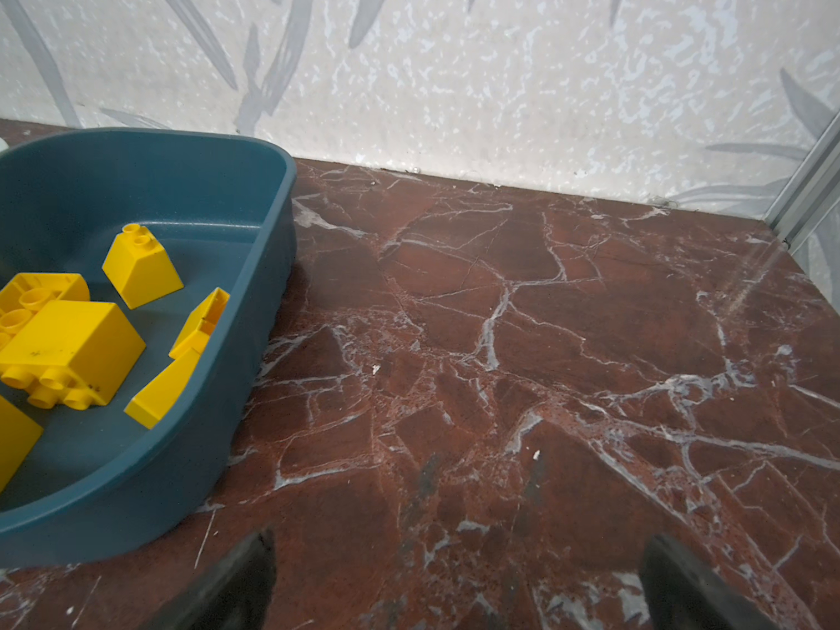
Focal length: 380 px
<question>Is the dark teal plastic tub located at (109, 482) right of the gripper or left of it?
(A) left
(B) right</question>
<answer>A</answer>
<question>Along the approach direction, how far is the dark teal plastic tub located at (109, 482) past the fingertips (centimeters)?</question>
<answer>1.9 cm</answer>
